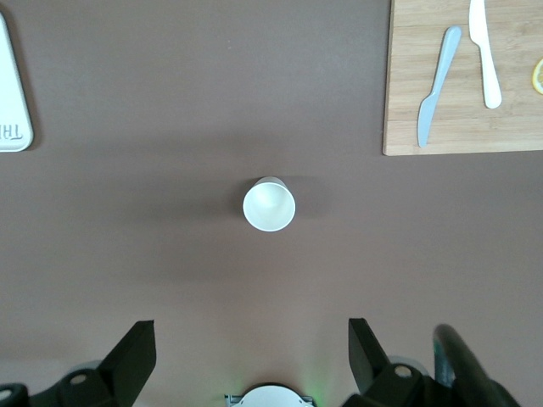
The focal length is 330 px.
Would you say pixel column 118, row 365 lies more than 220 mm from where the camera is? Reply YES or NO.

NO

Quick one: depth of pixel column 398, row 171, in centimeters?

The depth is 53.9 cm.

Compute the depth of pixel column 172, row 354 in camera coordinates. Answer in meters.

Its depth is about 0.663 m.

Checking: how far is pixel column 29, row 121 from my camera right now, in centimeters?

Roughly 51.7 cm from the viewpoint.

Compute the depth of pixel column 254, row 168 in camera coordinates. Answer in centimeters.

Depth: 54.1 cm.

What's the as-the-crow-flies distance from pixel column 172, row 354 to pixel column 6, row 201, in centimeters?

approx 41.6 cm

